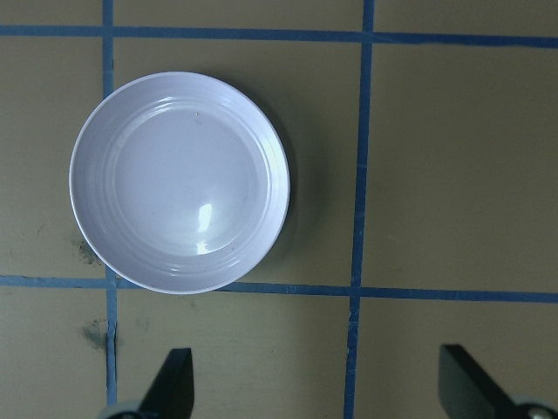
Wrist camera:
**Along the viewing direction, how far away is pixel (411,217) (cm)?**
38.7 centimetres

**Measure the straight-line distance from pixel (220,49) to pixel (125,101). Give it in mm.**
100 millimetres

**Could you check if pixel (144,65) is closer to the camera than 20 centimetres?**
no

